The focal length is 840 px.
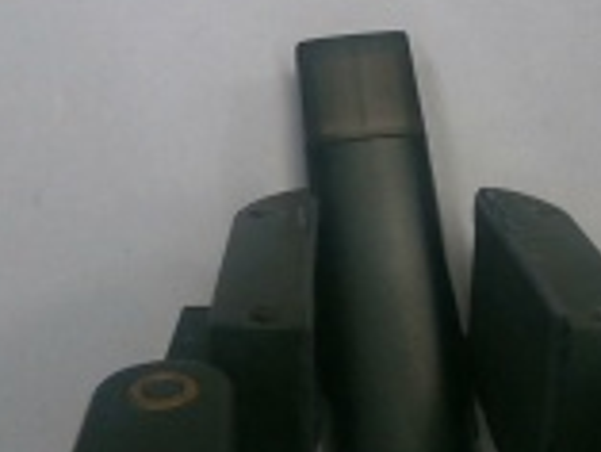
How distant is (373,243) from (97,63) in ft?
0.18

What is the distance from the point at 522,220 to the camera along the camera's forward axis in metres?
0.09

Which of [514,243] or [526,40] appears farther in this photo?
[526,40]

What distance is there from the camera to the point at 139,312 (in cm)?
11.3

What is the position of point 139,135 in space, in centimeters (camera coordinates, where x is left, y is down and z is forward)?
(2.3, -1.3, 12.1)

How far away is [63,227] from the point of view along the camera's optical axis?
11.7 cm

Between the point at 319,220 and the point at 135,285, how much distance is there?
0.100 ft

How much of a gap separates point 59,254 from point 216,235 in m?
0.02

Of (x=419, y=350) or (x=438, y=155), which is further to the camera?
(x=438, y=155)

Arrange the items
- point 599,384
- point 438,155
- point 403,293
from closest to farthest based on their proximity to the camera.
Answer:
1. point 599,384
2. point 403,293
3. point 438,155

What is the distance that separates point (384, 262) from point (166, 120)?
44 millimetres

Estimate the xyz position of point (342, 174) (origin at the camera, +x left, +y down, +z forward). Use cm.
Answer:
(-0.5, -0.6, 9.9)

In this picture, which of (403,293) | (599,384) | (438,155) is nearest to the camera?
(599,384)

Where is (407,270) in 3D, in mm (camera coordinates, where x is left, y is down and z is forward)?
(-12, 5, 95)

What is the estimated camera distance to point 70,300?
114 mm

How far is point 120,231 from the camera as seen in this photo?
11.7 cm

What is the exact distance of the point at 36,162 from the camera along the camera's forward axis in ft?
0.40

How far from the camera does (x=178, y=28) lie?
12.6cm

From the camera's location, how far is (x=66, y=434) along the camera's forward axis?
0.356 ft

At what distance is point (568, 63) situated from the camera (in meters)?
0.12

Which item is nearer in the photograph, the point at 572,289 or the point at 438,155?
the point at 572,289

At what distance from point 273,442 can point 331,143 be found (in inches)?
1.55
